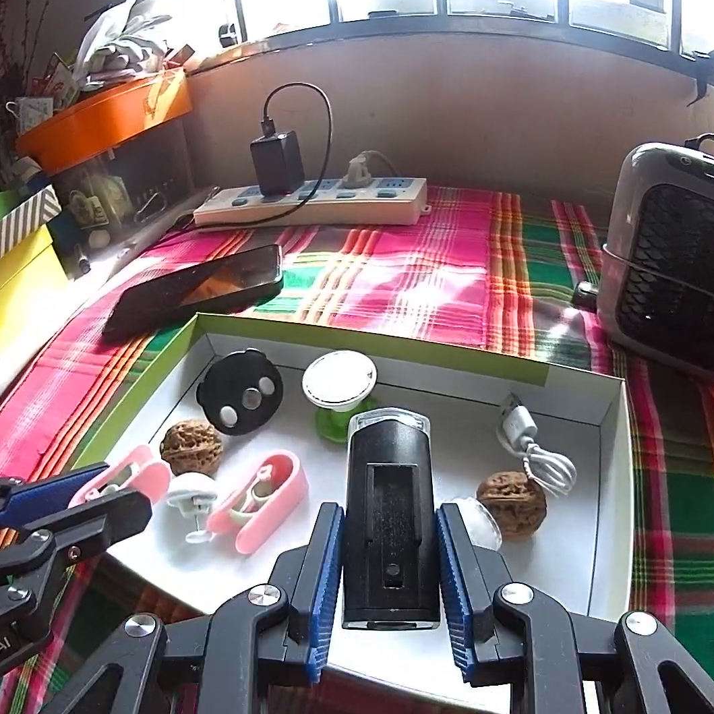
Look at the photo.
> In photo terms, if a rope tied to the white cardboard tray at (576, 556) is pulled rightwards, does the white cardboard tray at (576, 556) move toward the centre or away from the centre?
Away from the centre
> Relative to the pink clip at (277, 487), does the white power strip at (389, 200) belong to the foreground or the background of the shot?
The background
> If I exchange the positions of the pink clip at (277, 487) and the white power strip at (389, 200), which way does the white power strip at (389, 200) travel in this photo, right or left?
Left
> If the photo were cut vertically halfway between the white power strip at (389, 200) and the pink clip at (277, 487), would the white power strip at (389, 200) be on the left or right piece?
Right
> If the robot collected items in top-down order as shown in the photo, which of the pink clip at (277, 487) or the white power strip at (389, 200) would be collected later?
The pink clip
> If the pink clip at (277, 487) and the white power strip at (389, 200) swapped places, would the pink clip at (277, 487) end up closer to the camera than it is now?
No
